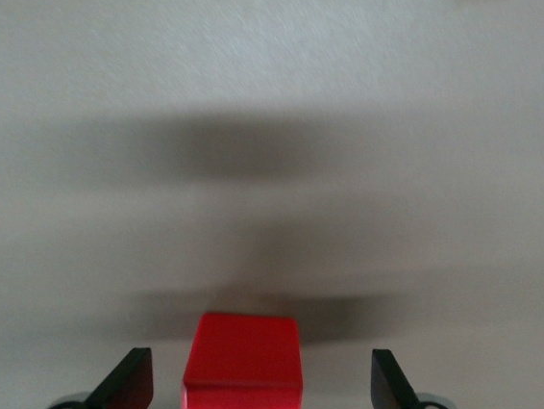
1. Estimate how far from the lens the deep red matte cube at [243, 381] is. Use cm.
roughly 15.1 centimetres
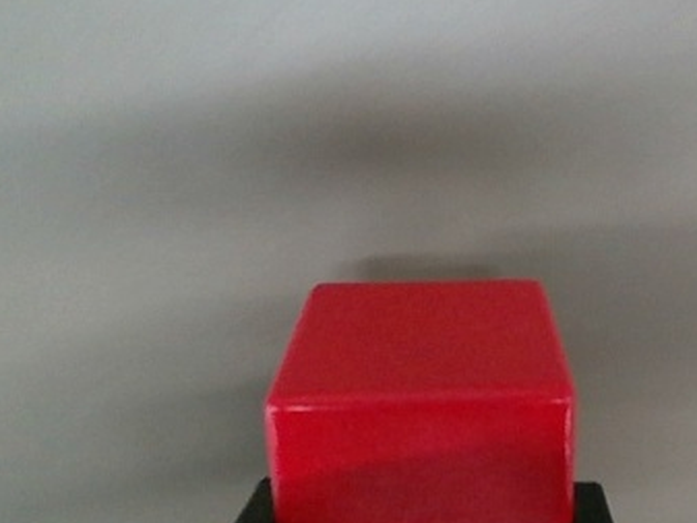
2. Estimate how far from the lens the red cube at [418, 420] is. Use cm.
roughly 13.0 centimetres
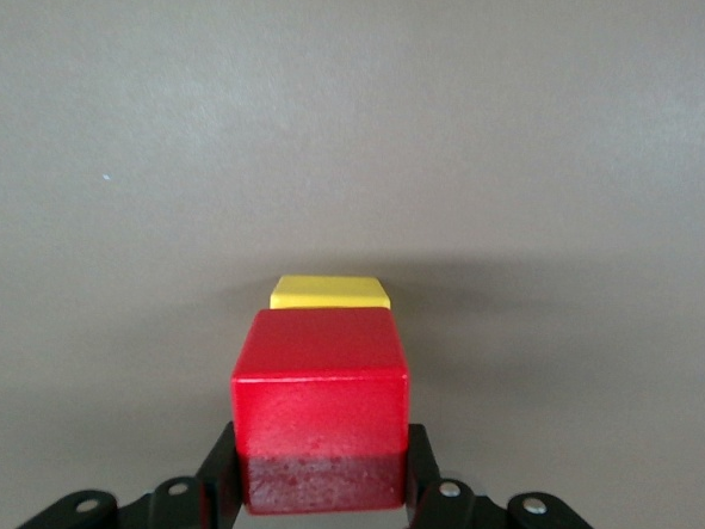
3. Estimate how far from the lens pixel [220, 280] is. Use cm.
roughly 23.3 centimetres
